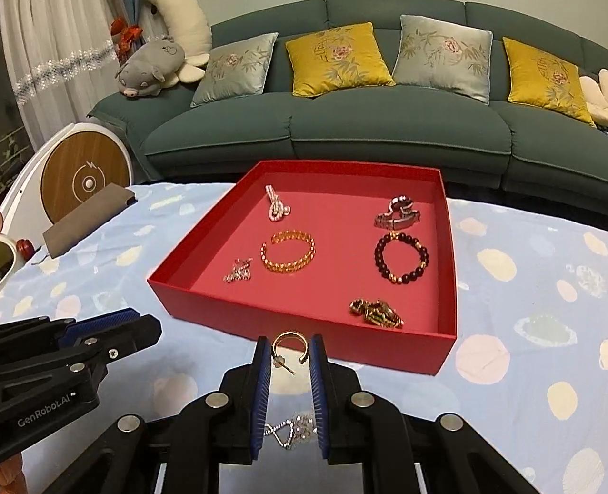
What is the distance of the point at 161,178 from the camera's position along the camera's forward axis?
126.9 cm

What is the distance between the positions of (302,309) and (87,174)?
1.160 meters

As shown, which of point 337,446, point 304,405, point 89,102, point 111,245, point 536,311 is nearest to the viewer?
point 337,446

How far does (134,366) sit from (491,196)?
1.076 m

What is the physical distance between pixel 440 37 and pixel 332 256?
3.896 feet

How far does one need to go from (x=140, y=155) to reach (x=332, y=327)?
1332mm

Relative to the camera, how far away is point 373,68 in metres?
1.022

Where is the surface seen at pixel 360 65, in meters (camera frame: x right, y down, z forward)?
(0.237, -0.748, 1.021)

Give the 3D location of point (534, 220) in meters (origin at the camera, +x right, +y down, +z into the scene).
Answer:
(0.307, -0.041, 0.299)

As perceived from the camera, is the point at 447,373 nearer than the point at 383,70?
Yes

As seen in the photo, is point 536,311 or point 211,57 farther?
point 211,57

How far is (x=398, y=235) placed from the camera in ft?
0.991

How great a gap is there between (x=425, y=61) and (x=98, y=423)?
136.5 centimetres

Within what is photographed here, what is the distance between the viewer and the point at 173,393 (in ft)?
0.631

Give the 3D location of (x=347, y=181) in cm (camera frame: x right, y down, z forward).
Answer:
(5.7, -8.5, 37.1)

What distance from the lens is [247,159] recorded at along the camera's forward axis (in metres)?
1.007

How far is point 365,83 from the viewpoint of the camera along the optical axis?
3.393ft

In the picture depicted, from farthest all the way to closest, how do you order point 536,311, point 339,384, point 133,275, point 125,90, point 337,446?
point 125,90 > point 133,275 > point 536,311 > point 339,384 > point 337,446

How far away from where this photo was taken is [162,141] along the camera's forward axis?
1086 mm

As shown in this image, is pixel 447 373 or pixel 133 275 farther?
pixel 133 275

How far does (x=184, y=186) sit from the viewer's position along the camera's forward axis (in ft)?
1.637

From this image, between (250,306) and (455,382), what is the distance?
157mm

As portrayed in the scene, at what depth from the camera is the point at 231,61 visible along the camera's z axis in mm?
1186
